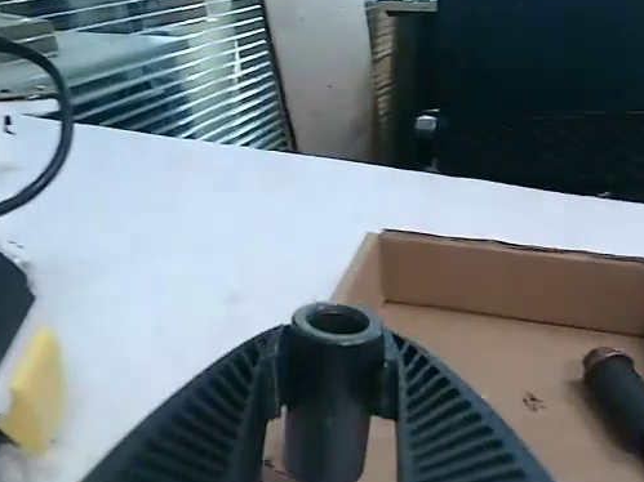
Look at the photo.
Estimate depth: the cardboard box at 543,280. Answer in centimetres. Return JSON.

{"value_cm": 26.4}

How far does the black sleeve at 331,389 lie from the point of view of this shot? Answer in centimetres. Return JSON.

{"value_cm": 11.5}

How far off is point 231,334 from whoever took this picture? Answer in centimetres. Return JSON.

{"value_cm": 27.7}

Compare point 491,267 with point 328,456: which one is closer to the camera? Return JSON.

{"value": "point 328,456"}

